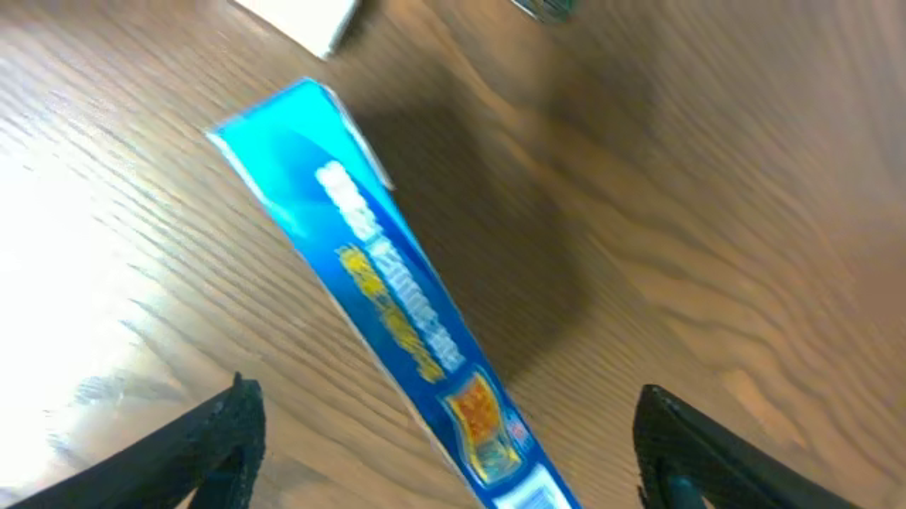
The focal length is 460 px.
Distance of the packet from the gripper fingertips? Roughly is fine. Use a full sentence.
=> The separation between the fingertips and the packet measures 0.07 m.
